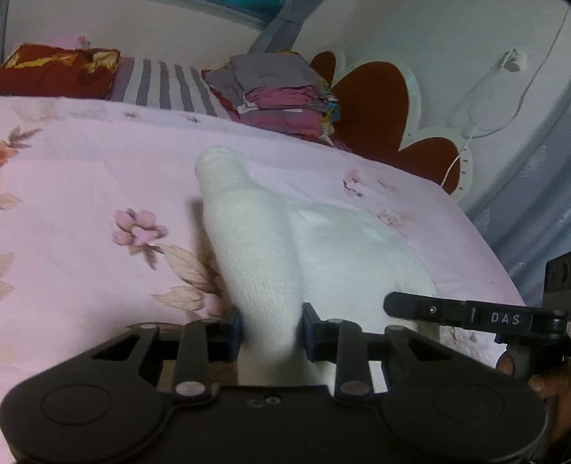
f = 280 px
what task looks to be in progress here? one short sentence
A piece of white fabric is being lifted or folded on a bed.
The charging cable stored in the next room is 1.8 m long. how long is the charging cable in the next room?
1.8 m
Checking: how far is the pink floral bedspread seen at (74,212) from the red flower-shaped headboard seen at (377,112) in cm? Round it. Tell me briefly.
Just about 144 centimetres.
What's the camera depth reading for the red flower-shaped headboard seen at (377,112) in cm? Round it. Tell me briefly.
It's about 132 centimetres away.
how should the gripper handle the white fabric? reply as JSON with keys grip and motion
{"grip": "light pinch on a fold or edge", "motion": "lift slowly, then lay it flat without dragging"}
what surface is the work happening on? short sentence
It's on a bed with a pale pink floral cover.
